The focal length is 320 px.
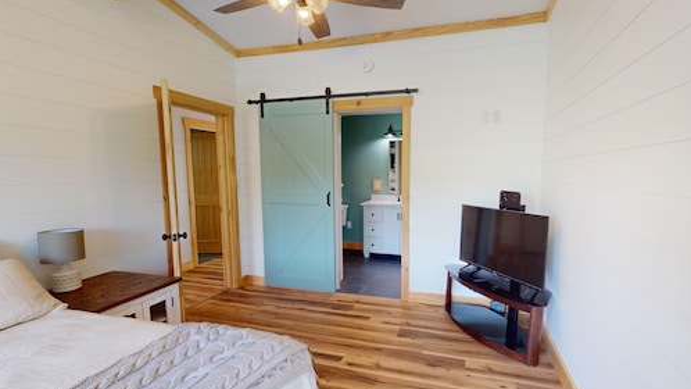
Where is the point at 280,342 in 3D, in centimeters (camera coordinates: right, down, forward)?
(-27, 65, 143)

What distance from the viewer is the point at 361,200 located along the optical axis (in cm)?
574

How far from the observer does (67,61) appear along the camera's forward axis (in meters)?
2.51

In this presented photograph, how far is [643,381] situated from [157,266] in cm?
357

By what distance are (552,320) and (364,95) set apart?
277cm

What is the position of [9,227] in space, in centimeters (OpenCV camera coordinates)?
(-208, 21, 222)

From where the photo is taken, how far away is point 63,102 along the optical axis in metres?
2.49

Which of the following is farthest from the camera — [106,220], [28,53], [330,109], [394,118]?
[394,118]

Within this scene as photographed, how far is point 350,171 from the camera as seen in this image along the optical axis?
5796mm

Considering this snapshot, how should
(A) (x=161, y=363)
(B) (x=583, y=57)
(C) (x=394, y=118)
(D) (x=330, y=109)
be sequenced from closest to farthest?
(A) (x=161, y=363) → (B) (x=583, y=57) → (D) (x=330, y=109) → (C) (x=394, y=118)

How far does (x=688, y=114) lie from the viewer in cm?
95

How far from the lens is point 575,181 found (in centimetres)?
204

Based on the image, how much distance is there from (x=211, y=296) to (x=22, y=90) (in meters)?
2.50

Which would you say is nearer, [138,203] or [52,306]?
[52,306]

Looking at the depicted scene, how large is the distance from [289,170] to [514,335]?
9.52 feet

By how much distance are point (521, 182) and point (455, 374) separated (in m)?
1.93

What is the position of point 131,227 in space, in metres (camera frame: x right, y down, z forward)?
(-1.82, 0.29, 2.95)

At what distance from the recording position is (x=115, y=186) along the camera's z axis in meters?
2.84

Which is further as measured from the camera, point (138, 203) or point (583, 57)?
point (138, 203)

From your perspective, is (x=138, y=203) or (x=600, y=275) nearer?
(x=600, y=275)

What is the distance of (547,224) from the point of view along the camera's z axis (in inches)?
87.4

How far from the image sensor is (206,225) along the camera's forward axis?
19.3 feet

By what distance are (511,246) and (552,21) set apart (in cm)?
201
